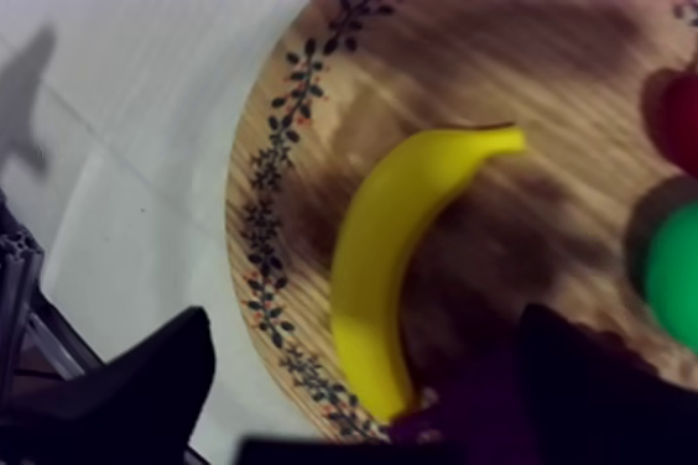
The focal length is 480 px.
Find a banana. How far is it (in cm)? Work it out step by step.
Pixel: (423, 174)
Endpoints: (348, 382), (456, 130)
Size in the image = √((456 − 348)² + (382 − 130)²) = 274 px
Actual size ≈ 12.0 cm
Depth = focal length × actual size / size in the image = 480 × 12.0 / 274 = 21.0 cm
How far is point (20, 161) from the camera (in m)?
0.28
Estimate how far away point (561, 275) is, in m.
0.21
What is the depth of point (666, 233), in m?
0.16
